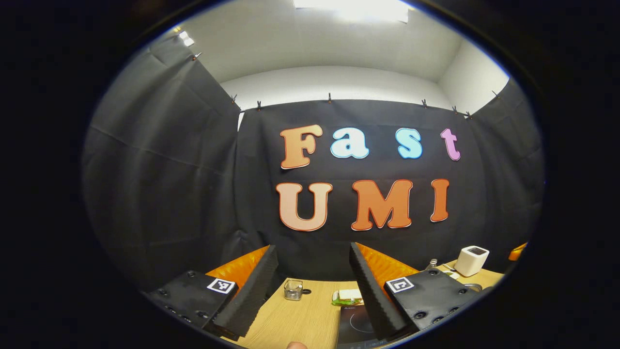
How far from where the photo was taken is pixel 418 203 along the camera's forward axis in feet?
2.296

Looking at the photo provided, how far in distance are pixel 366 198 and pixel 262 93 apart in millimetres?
1690

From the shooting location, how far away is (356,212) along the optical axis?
0.745m

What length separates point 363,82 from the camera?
4.727ft

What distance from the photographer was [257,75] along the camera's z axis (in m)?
1.609

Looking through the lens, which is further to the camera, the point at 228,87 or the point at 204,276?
the point at 228,87

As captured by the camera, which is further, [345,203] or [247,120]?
[247,120]

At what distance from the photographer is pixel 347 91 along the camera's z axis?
1420 mm

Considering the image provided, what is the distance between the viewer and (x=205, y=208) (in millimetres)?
568

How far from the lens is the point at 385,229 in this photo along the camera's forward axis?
707mm

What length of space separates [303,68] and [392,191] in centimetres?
201.3

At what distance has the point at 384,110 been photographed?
33.14 inches

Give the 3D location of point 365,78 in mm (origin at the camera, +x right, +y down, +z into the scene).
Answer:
(692, -1389, 1457)

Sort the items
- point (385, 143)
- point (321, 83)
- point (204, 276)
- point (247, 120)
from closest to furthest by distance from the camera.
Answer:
point (204, 276)
point (385, 143)
point (247, 120)
point (321, 83)

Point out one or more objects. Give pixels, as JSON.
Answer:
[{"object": "cooktop", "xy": [356, 323]}, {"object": "table", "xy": [300, 320]}]

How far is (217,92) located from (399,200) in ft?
3.878

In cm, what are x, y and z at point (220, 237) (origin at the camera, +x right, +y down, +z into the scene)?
(-45.0, 33.9, 62.8)

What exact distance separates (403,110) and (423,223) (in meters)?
0.832
